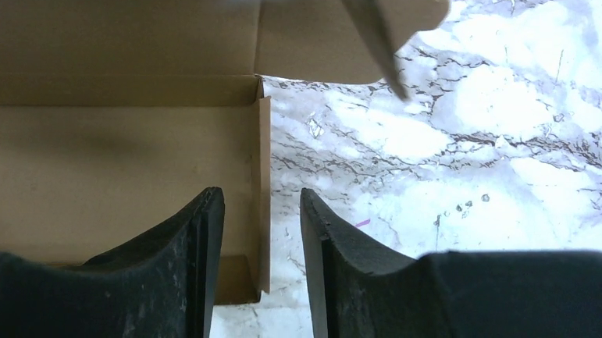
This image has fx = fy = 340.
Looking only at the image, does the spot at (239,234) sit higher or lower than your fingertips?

lower

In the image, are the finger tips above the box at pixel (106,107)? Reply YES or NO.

NO

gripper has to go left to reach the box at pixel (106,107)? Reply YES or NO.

YES

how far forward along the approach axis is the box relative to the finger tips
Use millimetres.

61mm

